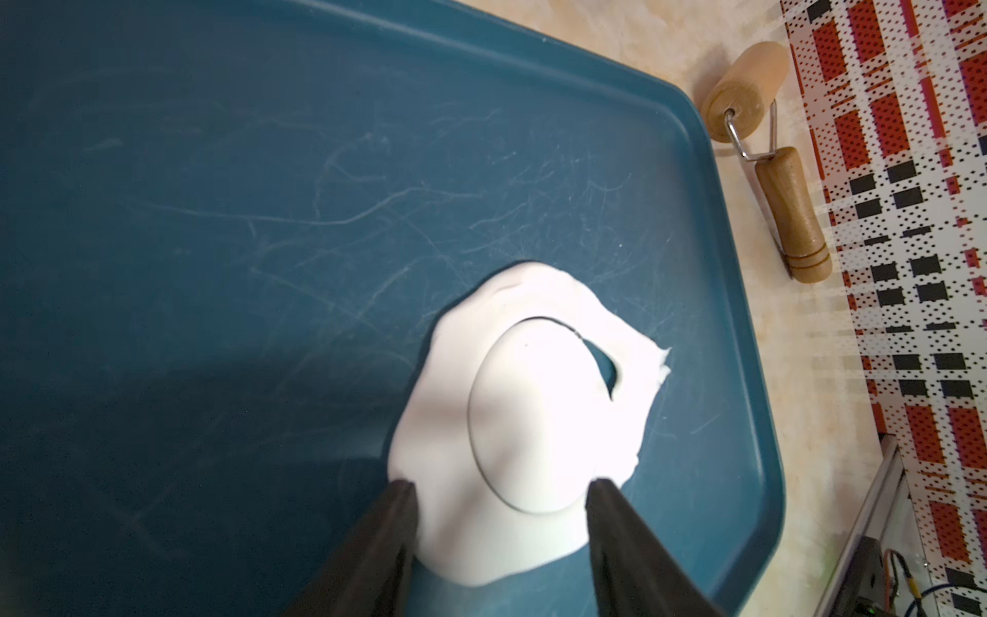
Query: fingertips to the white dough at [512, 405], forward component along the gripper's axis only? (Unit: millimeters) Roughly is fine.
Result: 27 mm.
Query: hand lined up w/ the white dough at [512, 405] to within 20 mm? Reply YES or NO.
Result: YES.
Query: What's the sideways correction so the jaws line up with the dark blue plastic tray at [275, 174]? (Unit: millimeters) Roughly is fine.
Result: Left by 59 mm.
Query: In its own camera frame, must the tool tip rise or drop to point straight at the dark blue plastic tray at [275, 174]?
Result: Up.
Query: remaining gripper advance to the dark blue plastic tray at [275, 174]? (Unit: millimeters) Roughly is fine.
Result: 33 mm.
